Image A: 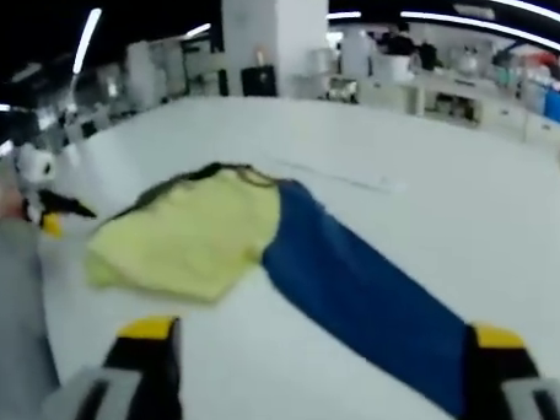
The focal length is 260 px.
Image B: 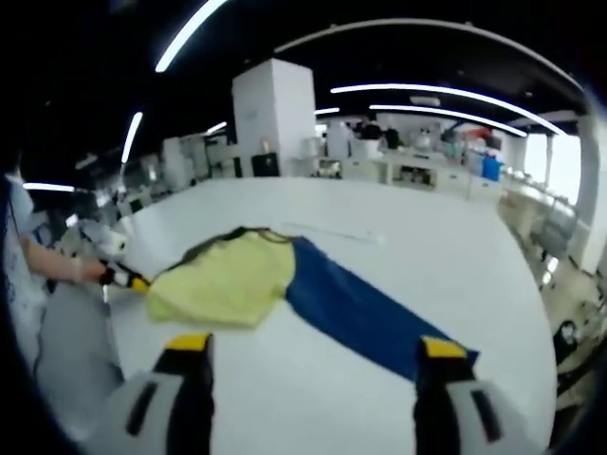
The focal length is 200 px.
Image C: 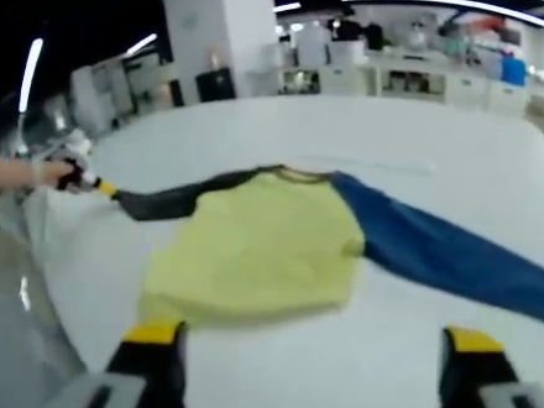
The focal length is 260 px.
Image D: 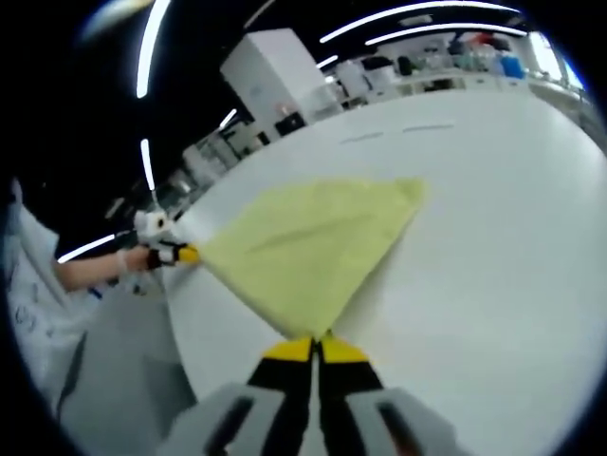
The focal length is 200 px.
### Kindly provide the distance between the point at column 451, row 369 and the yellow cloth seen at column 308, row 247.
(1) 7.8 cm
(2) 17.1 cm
2

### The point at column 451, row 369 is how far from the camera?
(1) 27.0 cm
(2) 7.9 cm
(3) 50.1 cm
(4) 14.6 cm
2

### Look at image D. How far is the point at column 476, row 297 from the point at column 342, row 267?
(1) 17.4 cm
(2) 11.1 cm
2

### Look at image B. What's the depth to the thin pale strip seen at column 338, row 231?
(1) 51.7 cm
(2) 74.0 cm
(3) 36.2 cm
1

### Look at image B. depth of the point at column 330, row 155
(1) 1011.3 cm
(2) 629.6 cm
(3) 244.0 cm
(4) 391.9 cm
3

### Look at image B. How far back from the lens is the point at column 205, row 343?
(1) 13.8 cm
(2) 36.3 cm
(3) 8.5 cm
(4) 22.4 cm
3

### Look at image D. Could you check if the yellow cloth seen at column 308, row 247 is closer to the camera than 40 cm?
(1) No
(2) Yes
2

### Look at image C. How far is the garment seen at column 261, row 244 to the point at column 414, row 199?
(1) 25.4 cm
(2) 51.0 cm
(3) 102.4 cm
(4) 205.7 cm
1

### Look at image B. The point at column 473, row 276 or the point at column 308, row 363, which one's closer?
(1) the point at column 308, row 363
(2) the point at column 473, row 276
1

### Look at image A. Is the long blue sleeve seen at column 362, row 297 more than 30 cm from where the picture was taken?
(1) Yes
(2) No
2

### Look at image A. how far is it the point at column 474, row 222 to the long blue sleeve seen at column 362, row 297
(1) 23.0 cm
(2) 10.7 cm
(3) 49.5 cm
1

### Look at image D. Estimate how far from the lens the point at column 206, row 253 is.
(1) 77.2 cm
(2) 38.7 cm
2

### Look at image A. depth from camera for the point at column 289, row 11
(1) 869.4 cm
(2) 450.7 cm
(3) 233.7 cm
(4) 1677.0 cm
3

